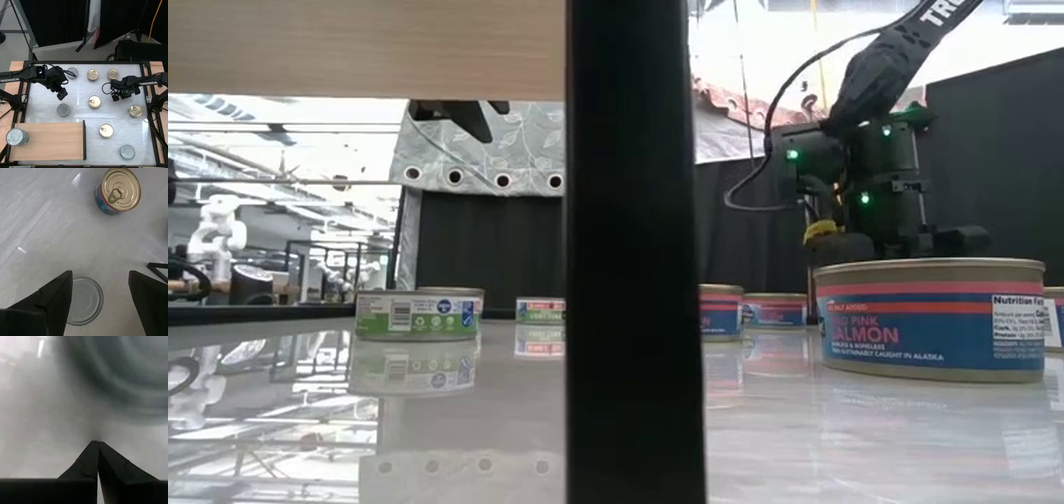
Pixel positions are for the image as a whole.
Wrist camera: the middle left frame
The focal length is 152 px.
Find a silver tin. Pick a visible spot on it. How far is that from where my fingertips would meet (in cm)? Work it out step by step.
Where the fingertips would meet: pixel (101, 280), depth ≈ 11.0 cm
Silver tin: pixel (83, 306), depth ≈ 26.6 cm
Ahead = object depth - fingertip depth = 26.6 - 11.0 = 15.6 cm
Right of the fingertips ≈ -1.6 cm
Down from the fingertips ≈ 7.4 cm
Total distance = √(ahead² + right² + down²) = √(15.6² + (-1.6)² + 7.4²) = 17.3 cm
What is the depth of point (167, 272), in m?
0.37
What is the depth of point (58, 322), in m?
0.07
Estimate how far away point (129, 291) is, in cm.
33.6
